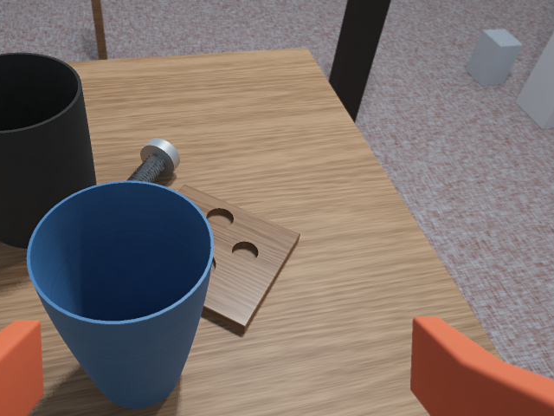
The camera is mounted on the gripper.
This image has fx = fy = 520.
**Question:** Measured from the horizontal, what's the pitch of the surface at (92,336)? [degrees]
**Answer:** 87

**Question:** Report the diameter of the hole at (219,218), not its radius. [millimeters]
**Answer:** 20

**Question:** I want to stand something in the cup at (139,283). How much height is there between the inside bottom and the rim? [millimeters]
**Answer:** 106

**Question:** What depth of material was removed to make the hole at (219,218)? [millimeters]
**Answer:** 6

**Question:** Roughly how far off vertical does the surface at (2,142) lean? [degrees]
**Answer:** 0

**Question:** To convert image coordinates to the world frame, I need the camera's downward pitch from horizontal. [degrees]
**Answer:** 46

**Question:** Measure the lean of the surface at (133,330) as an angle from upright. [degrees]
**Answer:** 3

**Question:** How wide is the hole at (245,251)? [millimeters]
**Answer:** 19

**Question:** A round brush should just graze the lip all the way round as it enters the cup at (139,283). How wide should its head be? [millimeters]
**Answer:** 76

